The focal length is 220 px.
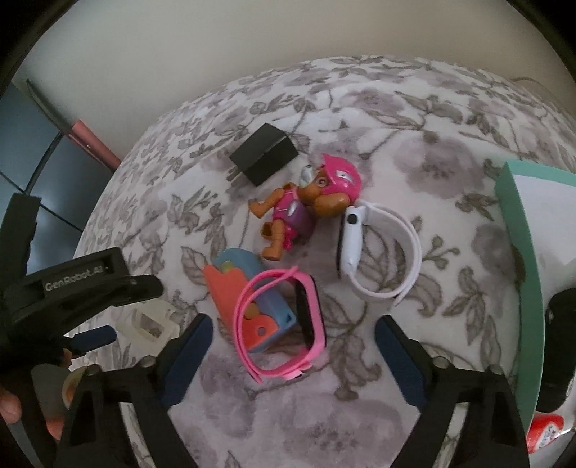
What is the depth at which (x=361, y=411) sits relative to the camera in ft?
0.320

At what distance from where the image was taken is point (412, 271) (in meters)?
0.103

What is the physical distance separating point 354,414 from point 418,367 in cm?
6.1

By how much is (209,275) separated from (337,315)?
89mm

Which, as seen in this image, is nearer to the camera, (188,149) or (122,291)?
(122,291)

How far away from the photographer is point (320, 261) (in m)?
0.143

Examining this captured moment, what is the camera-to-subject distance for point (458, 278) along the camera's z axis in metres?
0.106

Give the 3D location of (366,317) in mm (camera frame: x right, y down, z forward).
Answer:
(43, 37, 119)

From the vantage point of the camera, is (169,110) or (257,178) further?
(169,110)

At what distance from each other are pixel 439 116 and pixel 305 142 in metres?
0.143

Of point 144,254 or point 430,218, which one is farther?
point 144,254

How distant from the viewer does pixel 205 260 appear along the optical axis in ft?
0.596

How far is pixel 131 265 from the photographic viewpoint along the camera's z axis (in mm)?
232

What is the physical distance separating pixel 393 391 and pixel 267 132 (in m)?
0.219

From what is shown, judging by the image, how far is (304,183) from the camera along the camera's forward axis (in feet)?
0.447

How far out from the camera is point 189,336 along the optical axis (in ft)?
0.274

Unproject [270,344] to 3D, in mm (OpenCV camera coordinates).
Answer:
(-13, 55, 127)

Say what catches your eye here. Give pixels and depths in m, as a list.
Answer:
- pink watch (280, 324): 0.120 m
- white watch (378, 252): 0.132 m
- orange-blue toy (229, 289): 0.136 m
